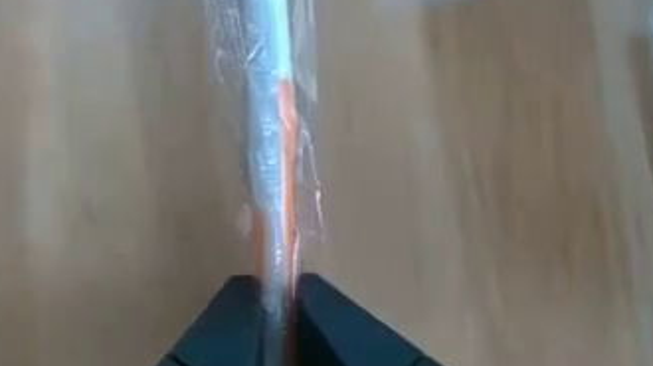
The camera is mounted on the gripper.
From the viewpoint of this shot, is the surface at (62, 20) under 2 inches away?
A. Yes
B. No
B

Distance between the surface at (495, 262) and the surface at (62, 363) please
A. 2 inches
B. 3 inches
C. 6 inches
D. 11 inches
B

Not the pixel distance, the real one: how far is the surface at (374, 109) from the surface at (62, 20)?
2 inches

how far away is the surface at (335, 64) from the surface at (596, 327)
3 inches

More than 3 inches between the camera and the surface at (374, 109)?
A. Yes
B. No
A

